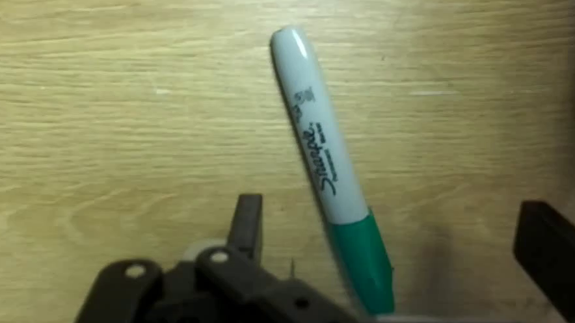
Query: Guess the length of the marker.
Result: 138 millimetres
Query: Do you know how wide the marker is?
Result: 19 millimetres
